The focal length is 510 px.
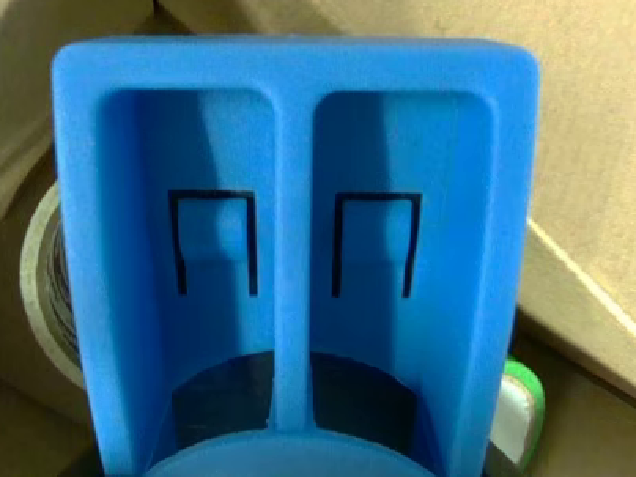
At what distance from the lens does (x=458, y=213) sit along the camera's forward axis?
0.213 ft

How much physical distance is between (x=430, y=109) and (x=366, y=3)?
0.099 feet

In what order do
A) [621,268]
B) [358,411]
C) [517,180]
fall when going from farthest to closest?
[621,268]
[358,411]
[517,180]

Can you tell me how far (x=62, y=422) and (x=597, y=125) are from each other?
186 millimetres

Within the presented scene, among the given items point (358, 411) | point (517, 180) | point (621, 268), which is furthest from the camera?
point (621, 268)

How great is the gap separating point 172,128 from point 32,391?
6.01 inches

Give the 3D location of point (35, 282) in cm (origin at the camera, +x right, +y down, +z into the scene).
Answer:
(-8.2, 1.3, 14.3)

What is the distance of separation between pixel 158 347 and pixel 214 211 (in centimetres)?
2.2

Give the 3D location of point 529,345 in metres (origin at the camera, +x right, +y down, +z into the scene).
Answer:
(0.083, 0.042, 0.203)

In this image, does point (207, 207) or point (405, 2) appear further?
point (405, 2)

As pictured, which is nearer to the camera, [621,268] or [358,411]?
[358,411]

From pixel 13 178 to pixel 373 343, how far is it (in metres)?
0.113

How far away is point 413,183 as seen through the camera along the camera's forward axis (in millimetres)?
68

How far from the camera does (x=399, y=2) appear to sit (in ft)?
0.287

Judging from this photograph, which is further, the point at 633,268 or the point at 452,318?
the point at 633,268

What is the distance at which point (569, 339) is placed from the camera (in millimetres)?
155

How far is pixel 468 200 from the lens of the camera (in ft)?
0.203

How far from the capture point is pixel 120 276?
60 millimetres

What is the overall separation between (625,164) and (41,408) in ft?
0.622

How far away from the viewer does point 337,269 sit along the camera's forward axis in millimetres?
72

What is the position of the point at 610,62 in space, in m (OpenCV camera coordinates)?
(0.065, -0.039, 0.117)

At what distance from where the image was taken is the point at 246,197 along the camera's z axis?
6.6 cm

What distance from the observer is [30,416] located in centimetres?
16.7
